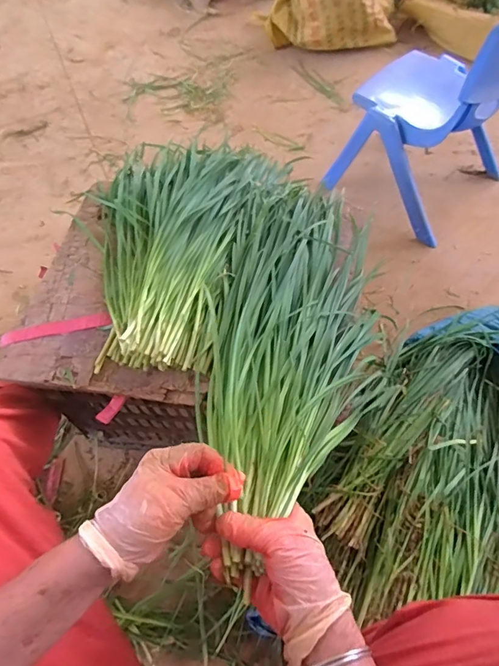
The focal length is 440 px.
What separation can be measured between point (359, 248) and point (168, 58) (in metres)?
1.306

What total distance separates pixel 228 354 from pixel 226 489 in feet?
0.631

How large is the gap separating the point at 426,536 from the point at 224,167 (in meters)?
0.644

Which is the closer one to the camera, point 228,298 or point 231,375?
point 231,375

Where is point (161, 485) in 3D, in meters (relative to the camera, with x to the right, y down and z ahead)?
(-0.073, 0.127, 0.368)

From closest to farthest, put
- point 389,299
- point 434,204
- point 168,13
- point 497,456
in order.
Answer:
1. point 497,456
2. point 389,299
3. point 434,204
4. point 168,13

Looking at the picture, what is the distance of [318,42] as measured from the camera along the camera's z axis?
148.0 centimetres

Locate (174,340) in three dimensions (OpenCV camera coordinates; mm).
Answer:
(-93, 9, 545)

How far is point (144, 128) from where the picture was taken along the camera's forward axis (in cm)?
134.5

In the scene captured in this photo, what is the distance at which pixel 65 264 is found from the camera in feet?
2.276

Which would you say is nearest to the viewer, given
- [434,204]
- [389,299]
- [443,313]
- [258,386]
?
[258,386]

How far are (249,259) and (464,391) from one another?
445 mm

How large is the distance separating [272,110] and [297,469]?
49.38 inches

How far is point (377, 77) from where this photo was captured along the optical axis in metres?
1.030

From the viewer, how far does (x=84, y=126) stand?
53.66 inches

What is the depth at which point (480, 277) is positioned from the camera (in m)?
0.990

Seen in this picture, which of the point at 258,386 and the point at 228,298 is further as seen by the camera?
the point at 228,298

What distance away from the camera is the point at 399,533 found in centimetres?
61.5

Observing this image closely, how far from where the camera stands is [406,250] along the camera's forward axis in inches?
41.11

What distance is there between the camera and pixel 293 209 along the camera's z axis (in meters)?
0.698

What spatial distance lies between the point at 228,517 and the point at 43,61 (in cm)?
182.8

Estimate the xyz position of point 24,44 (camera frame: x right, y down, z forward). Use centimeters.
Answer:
(-86.1, -110.6, 165.8)
